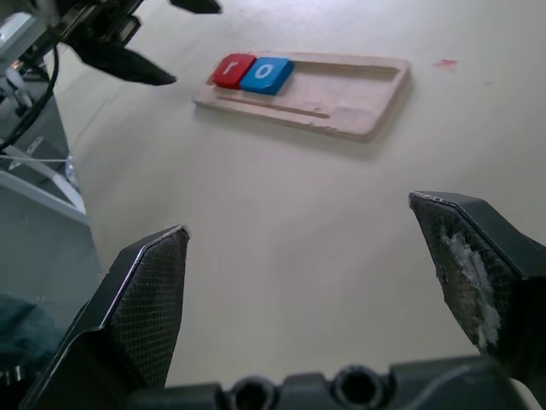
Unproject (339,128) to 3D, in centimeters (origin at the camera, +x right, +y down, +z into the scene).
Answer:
(4.2, -4.4, 19.8)

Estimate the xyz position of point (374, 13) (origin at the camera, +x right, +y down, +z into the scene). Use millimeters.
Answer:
(77, -140, 245)

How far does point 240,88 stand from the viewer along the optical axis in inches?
10.26

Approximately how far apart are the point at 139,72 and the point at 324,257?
200mm

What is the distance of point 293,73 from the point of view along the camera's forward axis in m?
0.24

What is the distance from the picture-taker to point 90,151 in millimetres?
327

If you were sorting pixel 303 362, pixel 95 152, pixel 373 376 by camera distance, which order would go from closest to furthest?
pixel 373 376 < pixel 303 362 < pixel 95 152

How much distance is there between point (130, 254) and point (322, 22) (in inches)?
10.04

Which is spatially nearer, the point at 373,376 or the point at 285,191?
the point at 373,376

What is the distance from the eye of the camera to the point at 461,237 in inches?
2.85

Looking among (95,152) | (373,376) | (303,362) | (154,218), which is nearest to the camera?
(373,376)

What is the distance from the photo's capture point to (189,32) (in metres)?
0.35

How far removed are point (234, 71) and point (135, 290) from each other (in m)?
0.23

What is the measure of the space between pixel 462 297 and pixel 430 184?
101mm

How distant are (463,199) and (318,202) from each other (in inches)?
4.16

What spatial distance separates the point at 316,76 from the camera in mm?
229

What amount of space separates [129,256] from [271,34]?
26.4cm

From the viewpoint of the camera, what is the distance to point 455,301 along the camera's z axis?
0.258 ft

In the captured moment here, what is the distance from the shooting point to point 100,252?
245 millimetres

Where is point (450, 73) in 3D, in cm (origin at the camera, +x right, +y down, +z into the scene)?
(10.6, -7.7, 19.5)

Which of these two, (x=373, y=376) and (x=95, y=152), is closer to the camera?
(x=373, y=376)

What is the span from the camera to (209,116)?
0.862ft

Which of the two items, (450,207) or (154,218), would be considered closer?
(450,207)
